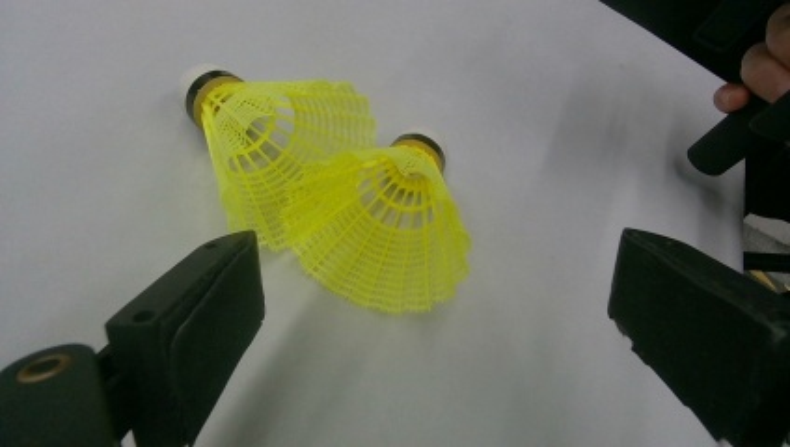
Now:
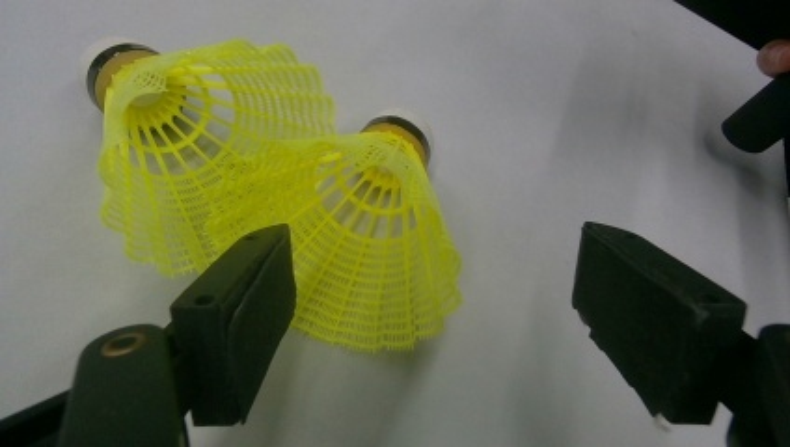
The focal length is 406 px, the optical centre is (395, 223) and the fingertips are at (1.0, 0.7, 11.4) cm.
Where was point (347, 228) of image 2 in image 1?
[378, 220]
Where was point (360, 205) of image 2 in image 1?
[388, 203]
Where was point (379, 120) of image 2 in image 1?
[406, 136]
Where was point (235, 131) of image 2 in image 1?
[293, 139]
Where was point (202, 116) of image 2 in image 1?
[267, 127]
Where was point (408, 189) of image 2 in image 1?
[427, 192]
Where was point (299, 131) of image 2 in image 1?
[344, 142]
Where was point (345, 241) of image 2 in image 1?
[376, 230]
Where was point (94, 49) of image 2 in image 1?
[192, 73]
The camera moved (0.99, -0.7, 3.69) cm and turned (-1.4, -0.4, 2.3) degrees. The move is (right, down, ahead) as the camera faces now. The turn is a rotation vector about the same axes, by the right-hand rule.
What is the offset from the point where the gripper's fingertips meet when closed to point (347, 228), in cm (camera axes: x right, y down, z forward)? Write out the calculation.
Same point in image 1: (378, 220)
Lens distortion: small
Corrected for the turn = (378, 220) rotated by (1.4, 0.4, -2.3) degrees = (381, 211)
Shift in x = 381 - 347 = 34 px
Pixels from centre = 381 - 395 = -14 px
Depth = (focal length * move right - pixels from centre * move ahead) / shift = (406 * 0.99 - (-14) * 3.69) / 34 = (401.94 - (-51.66)) / 34 = 453.6 / 34 = 13.3 cm
Right of the camera = (x - centre x) * depth / focal length = (347 - 395) * 13.3 / 406 = -1.6 cm
Down from the camera = (y - centre y) * depth / focal length = (228 - 223) * 13.3 / 406 = 0.2 cm
From the fingertips = (right, down, depth) - fingertips = (-1.6, 0.2, 13.3) - (1.0, 0.7, 11.4) = (-2.6, -0.5, 1.9) cm
Between the fingers? no
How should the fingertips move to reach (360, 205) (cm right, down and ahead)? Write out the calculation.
Same point in image 1: (388, 203)
Lens distortion: small
Corrected for the turn = (388, 203) rotated by (1.4, 0.4, -2.3) degrees = (390, 193)
Shift in x = 390 - 360 = 30 px
Pixels from centre = 390 - 395 = -5 px
Depth = (focal length * move right - pixels from centre * move ahead) / shift = (406 * 0.99 - (-5) * 3.69) / 30 = (401.94 - (-18.45)) / 30 = 420.39 / 30 = 14.0 cm
Right of the camera = (x - centre x) * depth / focal length = (360 - 395) * 14.0 / 406 = -1.2 cm
Down from the camera = (y - centre y) * depth / focal length = (205 - 223) * 14.0 / 406 = -0.6 cm
From the fingertips = (right, down, depth) - fingertips = (-1.2, -0.6, 14.0) - (1.0, 0.7, 11.4) = (-2.2, -1.3, 2.6) cm
Between the fingers? no
